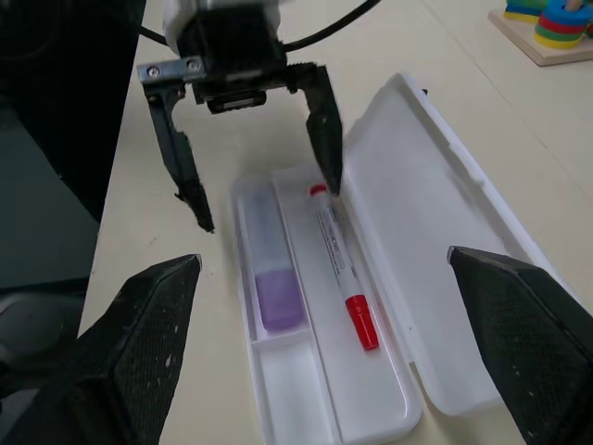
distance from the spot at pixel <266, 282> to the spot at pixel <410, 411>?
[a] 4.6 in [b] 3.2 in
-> [a]
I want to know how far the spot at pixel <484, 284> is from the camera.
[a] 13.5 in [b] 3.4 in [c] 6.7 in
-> [b]
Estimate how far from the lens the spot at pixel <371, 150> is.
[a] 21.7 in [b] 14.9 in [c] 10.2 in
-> [c]
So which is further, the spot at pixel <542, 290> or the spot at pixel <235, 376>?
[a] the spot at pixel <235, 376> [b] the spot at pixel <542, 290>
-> [a]
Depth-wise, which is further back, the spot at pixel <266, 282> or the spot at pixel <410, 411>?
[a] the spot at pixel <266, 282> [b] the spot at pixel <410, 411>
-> [a]
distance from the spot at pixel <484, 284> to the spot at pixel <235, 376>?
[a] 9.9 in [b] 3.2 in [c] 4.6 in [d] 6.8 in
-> [d]
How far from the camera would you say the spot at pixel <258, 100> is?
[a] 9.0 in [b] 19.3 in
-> [a]
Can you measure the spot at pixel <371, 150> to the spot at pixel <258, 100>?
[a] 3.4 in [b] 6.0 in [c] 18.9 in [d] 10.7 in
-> [a]
